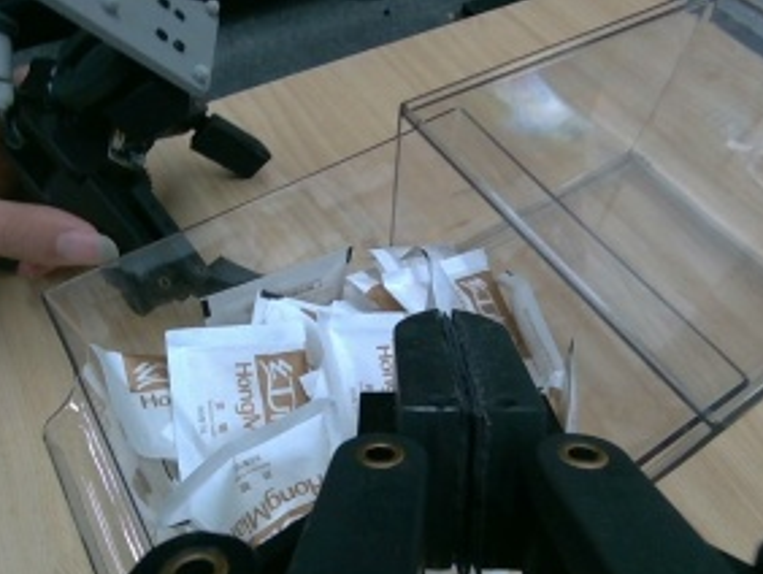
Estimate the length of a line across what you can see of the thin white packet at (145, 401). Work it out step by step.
True span: about 1.9 cm
Endpoints: (111, 406), (167, 399)
Span in pixels = sqrt((167 - 111)^2 + (406 - 399)^2) = 56 px
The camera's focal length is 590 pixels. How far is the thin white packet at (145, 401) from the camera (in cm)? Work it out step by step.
Depth = focal length * true span / span in pixels = 590 * 1.9 / 56 = 20.0 cm
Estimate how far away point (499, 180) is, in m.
0.215
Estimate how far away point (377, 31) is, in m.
1.484
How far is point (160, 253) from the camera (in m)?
0.227
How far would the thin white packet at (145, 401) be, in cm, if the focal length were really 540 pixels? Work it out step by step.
Depth = focal length * true span / span in pixels = 540 * 1.9 / 56 = 18.3 cm
